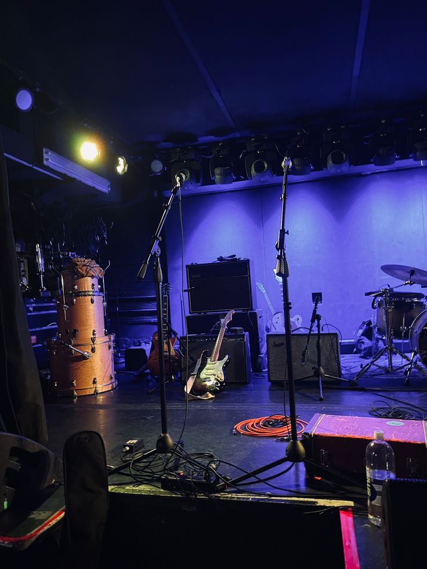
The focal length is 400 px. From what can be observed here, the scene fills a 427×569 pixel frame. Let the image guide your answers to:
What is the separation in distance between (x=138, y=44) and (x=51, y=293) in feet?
9.22

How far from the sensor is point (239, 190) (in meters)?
7.01

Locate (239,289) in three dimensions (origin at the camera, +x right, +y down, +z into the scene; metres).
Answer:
(0.34, 0.06, 5.27)

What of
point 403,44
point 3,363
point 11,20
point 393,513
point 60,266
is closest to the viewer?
point 393,513

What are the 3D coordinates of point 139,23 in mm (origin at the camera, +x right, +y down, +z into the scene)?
(-639, -2255, 3449)

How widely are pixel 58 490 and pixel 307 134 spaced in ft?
17.4

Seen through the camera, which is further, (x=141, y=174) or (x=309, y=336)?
(x=141, y=174)

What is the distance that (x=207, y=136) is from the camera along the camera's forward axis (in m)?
6.01

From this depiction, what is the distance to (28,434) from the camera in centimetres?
209

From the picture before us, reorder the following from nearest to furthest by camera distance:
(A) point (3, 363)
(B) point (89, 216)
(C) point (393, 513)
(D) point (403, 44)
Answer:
1. (C) point (393, 513)
2. (A) point (3, 363)
3. (D) point (403, 44)
4. (B) point (89, 216)

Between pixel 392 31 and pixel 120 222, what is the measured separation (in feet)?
16.4

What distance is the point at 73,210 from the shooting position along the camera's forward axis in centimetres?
661

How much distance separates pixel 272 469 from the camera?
2234mm

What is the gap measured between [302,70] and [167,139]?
239cm

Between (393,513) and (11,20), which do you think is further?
(11,20)

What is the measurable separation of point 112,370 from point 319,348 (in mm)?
2477

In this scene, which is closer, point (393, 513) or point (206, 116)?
point (393, 513)

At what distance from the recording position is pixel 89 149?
17.2ft

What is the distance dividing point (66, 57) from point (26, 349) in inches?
122

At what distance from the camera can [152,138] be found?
6012 millimetres

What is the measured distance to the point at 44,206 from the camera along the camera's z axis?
5762 millimetres

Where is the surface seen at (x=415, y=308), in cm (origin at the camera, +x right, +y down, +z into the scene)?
(215, 25, 427)

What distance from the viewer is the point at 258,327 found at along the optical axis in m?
5.44
